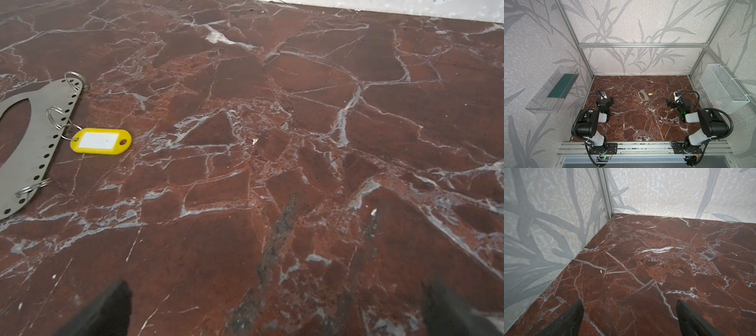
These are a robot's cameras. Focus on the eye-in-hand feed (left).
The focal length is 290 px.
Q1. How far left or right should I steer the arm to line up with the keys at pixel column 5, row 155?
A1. 8.5 inches to the left

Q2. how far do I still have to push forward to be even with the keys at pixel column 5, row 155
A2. 5.7 inches

